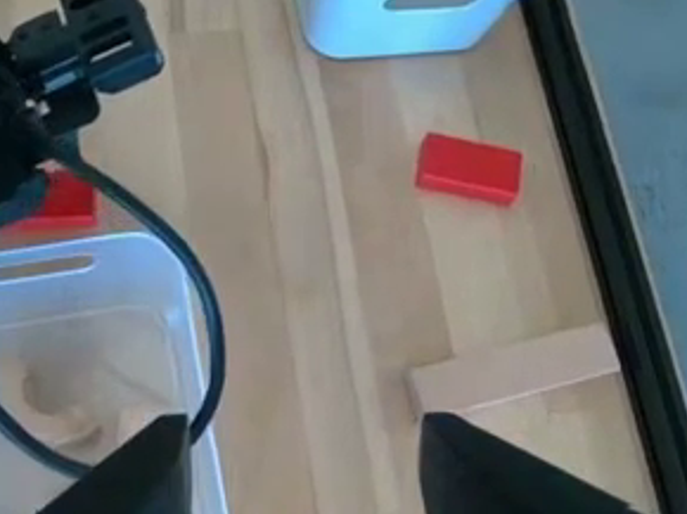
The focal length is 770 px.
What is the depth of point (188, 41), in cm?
49.3
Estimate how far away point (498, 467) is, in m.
0.086
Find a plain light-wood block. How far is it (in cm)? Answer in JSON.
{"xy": [472, 382], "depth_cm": 43.2}
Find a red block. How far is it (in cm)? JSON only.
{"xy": [467, 169], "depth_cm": 46.9}
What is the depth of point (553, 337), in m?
0.444
